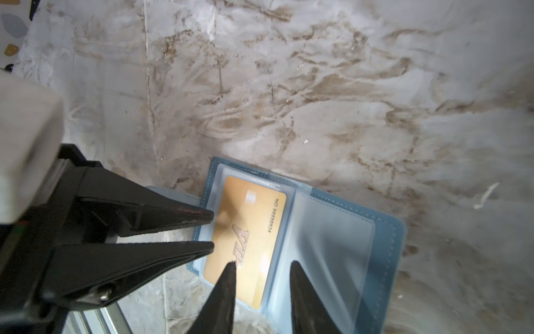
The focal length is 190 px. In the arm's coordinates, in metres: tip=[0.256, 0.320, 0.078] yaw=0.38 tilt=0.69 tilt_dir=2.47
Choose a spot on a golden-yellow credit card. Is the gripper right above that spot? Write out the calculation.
Golden-yellow credit card: pixel (251, 208)
Spot straight below the gripper: (287, 243)
Gap right in the picture ≈ -0.027 m
Gap up in the picture ≈ 0.025 m
Picture right, in the arm's axes = (cos(yaw), sin(yaw)) = (cos(0.38), sin(0.38)) = (0.929, 0.371)
Picture up, in the arm's axes = (-sin(yaw), cos(yaw)) = (-0.371, 0.929)
Move = gap right × picture right + gap up × picture up = -0.027 × (0.929, 0.371) + 0.025 × (-0.371, 0.929) = (-0.034, 0.013) m
Goal = tip + move = (0.256, 0.320) + (-0.034, 0.013) = (0.222, 0.333) m
Length of the move = √((-0.034)² + 0.013²) = 0.036 m
Lined up (within 0.02 m)? 0.036 ≥ 0.02, so no
